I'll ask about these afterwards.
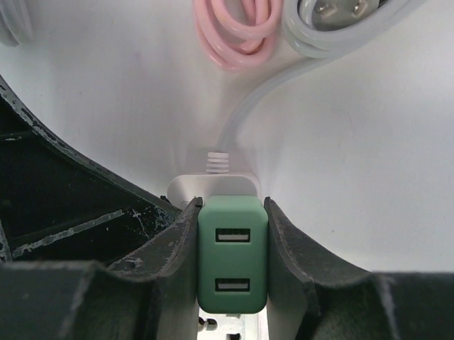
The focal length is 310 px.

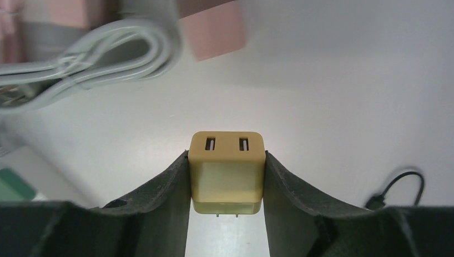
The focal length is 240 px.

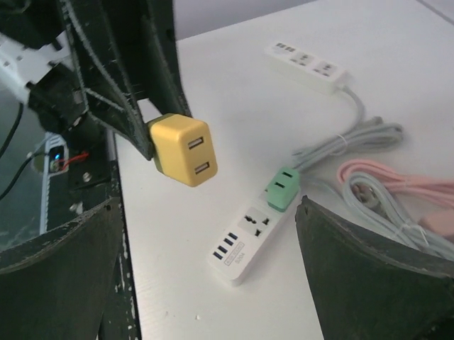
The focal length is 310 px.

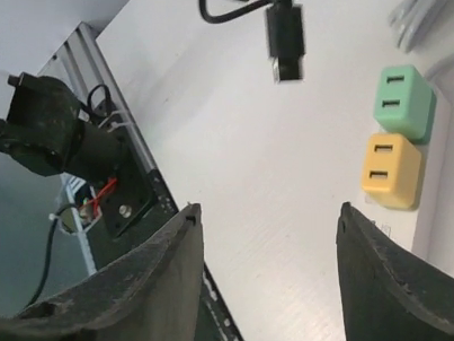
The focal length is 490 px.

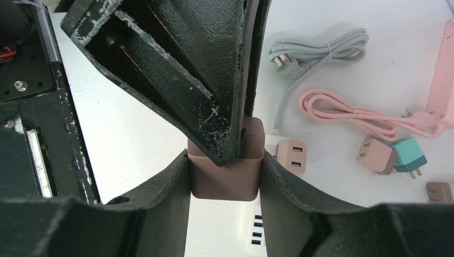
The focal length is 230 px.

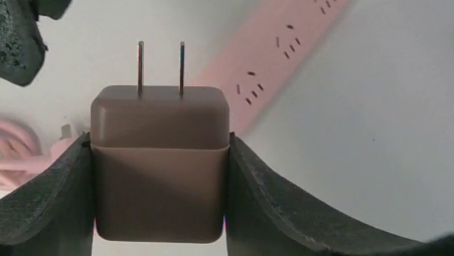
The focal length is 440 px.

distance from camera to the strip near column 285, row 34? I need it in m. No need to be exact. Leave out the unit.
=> 0.30
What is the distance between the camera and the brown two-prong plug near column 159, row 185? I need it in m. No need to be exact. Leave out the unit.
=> 0.13
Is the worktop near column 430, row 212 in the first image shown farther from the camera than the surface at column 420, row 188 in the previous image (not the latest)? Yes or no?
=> no
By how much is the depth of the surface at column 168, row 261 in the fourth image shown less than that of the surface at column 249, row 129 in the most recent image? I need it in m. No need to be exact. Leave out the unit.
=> 0.22
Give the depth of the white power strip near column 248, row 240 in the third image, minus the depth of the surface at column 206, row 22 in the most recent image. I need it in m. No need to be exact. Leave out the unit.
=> 0.06
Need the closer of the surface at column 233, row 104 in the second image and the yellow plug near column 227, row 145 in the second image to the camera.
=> yellow plug near column 227, row 145 in the second image
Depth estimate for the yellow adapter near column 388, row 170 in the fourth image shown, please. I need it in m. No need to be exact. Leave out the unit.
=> 0.29
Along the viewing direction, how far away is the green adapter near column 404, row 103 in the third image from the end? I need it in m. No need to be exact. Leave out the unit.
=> 0.30
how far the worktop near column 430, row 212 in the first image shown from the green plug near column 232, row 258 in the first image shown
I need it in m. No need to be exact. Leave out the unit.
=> 0.13
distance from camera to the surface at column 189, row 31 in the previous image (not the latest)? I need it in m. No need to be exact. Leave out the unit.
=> 0.09
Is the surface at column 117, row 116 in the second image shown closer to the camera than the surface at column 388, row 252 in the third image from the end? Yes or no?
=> no
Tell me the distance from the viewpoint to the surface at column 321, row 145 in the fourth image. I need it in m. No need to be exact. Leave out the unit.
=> 0.42
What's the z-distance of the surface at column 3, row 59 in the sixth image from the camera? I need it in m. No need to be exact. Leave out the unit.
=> 0.11
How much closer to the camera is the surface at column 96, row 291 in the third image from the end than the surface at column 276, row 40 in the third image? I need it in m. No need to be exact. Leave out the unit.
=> 0.58
